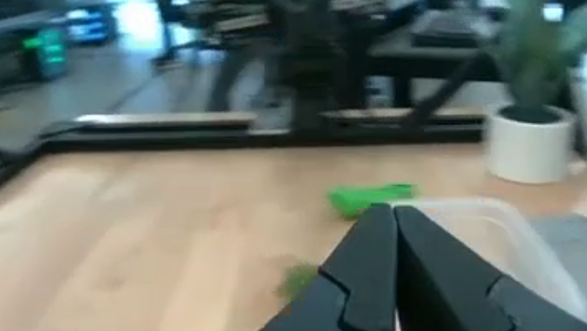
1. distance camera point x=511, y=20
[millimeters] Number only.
605
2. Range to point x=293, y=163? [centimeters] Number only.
69.7
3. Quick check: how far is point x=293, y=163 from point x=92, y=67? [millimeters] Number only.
4939
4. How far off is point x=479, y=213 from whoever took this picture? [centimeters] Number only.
44.6
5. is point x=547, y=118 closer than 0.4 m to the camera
No
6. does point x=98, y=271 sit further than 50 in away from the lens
No
